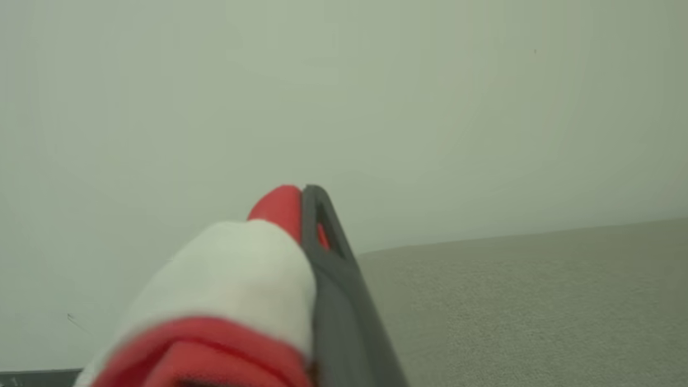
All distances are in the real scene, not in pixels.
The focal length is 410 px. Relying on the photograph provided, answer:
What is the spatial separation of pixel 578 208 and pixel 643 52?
241 mm

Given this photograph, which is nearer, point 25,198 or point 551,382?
point 551,382

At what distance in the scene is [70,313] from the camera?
2.240 ft

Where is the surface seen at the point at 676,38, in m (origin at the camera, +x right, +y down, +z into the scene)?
(0.454, -0.214, 0.614)

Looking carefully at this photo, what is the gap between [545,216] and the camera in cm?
70.9

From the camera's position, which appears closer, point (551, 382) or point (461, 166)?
point (551, 382)

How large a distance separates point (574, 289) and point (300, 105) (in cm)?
39.8

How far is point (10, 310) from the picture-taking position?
0.67 metres

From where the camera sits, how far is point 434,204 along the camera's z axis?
683 mm

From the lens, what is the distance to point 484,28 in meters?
0.58

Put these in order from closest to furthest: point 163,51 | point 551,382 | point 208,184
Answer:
1. point 551,382
2. point 163,51
3. point 208,184

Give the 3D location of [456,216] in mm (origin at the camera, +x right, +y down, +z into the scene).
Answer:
(179, 37, 695)

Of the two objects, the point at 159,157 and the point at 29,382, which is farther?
the point at 29,382

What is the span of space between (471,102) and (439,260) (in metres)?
0.26

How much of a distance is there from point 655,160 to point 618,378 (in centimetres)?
49.9

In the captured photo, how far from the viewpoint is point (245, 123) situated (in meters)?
0.60

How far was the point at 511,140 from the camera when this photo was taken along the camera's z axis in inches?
25.72

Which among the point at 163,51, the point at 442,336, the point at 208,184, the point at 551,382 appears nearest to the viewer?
the point at 551,382

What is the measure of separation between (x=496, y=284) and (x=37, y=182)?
2.207 feet

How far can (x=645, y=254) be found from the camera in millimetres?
470

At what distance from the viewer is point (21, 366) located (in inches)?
27.93

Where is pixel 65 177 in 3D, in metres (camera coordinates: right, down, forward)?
(-0.446, -0.025, 0.595)

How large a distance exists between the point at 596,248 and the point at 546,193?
0.22m
